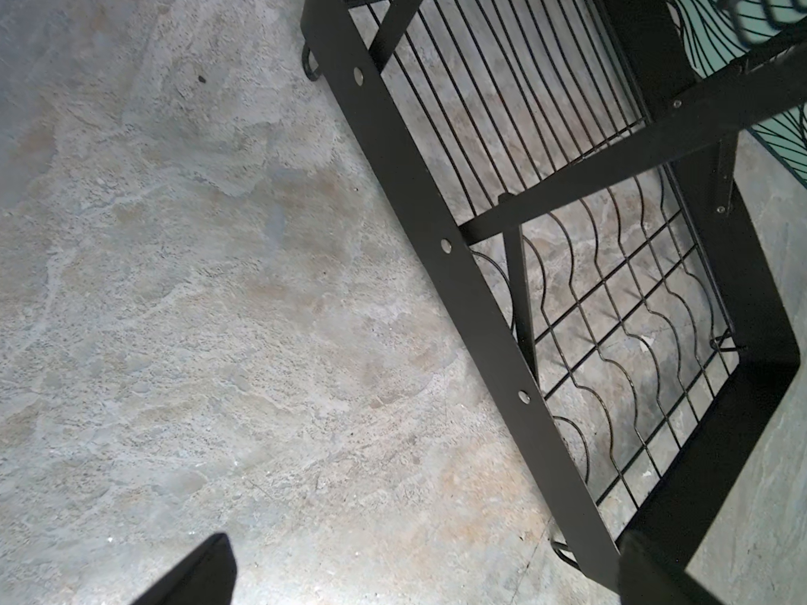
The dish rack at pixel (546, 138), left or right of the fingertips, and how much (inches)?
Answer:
The horizontal offset in the image from the tool tip to the dish rack at pixel (546, 138) is 3.9 inches to the right.
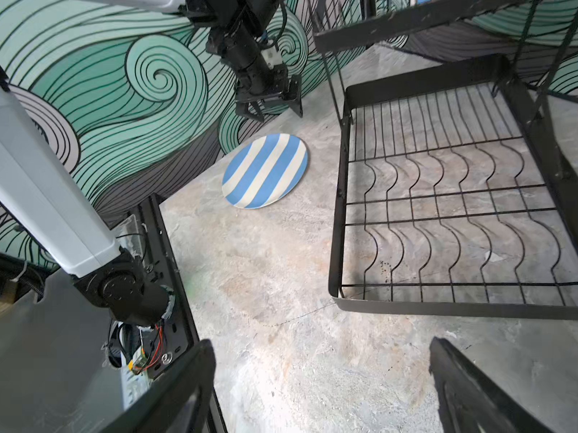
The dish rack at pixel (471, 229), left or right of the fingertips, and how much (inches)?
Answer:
The horizontal offset in the image from the tool tip to the dish rack at pixel (471, 229) is 8.2 inches to the right.
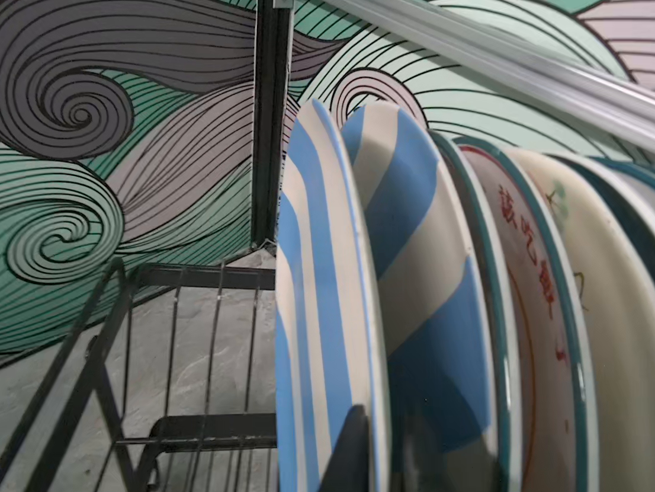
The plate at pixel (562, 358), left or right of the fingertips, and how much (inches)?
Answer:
The horizontal offset in the image from the tool tip to the plate at pixel (562, 358) is 1.6 inches to the right.
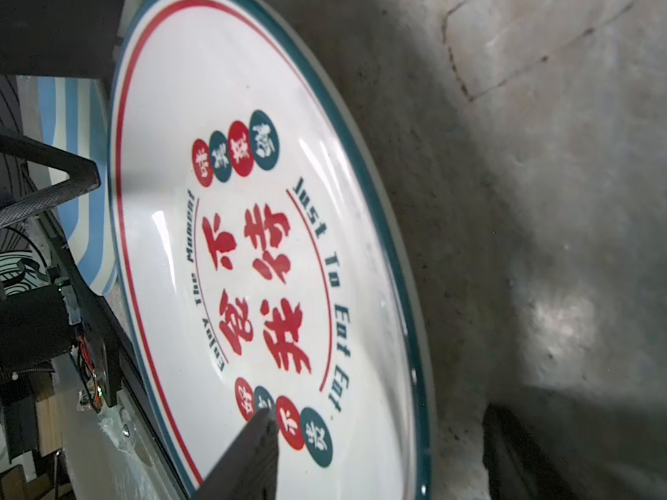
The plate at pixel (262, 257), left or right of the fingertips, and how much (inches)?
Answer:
The horizontal offset in the image from the tool tip to the plate at pixel (262, 257) is 1.6 inches to the left.
